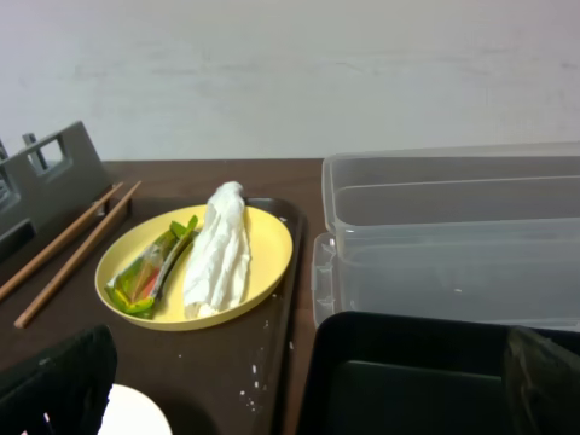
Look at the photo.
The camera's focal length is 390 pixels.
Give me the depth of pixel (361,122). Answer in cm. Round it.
57
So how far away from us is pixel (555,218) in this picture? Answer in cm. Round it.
37
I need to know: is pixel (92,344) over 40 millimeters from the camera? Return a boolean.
true
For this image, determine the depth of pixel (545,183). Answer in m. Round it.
0.35
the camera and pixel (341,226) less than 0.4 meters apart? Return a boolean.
true
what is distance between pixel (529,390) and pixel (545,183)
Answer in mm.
334
